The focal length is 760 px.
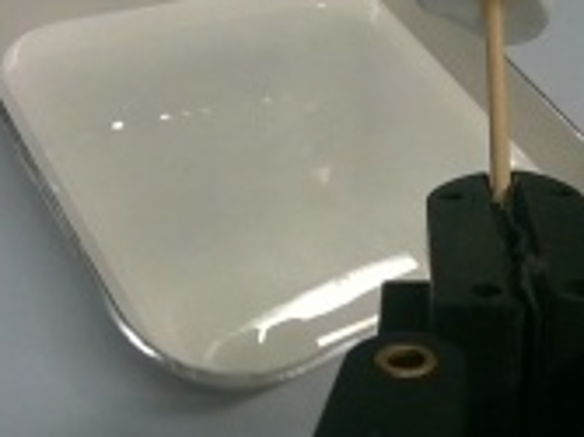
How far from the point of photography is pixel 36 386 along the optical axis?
17.8 cm

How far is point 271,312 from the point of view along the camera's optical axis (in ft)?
0.640

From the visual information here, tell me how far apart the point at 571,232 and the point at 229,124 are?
15.8 cm

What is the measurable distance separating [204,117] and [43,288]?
0.231 ft

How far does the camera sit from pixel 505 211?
0.102 meters

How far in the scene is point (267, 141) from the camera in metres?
0.233

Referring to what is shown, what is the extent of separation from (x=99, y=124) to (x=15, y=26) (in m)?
0.041

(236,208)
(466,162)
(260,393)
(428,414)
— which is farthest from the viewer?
(466,162)

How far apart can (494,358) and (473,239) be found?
19 millimetres

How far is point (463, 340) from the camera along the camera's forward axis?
7.8 centimetres

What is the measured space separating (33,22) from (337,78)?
0.093 metres

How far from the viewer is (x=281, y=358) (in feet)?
0.614

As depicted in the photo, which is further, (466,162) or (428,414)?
(466,162)

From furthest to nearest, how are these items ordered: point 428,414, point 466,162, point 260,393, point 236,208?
point 466,162 → point 236,208 → point 260,393 → point 428,414

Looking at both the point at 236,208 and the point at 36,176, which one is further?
the point at 236,208

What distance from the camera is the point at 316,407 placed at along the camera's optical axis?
0.601 feet

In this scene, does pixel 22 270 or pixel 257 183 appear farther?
pixel 257 183

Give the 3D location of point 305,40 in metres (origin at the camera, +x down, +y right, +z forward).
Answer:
(-0.062, 0.006, 0.266)

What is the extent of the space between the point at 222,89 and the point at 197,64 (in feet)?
0.041

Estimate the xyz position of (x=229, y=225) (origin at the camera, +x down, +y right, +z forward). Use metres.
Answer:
(0.002, -0.016, 0.211)

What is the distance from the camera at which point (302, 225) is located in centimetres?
21.4

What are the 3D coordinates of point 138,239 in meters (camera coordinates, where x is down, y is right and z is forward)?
(0.005, -0.038, 0.204)

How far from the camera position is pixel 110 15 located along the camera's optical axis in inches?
10.04
